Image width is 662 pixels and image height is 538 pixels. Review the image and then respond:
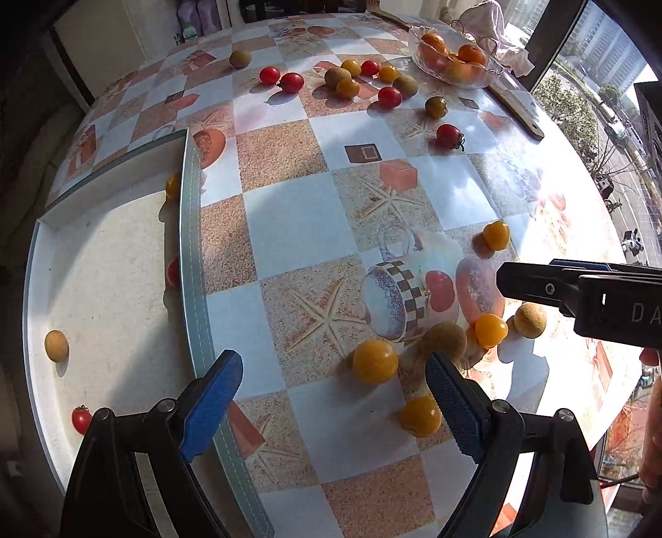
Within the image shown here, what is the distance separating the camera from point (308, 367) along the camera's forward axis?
13.8cm

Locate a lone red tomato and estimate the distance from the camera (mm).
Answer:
[448,136], 171 mm

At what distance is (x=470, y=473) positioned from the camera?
12.1cm

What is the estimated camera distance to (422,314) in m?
0.148

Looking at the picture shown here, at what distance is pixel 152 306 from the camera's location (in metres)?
0.138

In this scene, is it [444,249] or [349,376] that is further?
[444,249]

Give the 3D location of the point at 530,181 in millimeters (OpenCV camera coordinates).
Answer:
(198, -102, 185)

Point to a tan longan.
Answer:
(56, 345)

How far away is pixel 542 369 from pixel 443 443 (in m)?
0.099

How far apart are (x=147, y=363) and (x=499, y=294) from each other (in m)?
0.244

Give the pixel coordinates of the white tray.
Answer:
(103, 269)

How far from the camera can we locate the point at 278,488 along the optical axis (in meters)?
0.118

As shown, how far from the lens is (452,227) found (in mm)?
164

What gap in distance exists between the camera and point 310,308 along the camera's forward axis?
0.147 m

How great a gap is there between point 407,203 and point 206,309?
150mm

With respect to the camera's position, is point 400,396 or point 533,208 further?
point 533,208

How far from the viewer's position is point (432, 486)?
119 millimetres

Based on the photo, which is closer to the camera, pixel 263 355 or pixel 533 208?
pixel 263 355

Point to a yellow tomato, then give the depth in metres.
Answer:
(374,361), 0.122 metres

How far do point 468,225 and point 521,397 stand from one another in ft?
0.443

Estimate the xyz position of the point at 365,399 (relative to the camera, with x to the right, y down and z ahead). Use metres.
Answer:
(0.018, 0.067, 0.135)
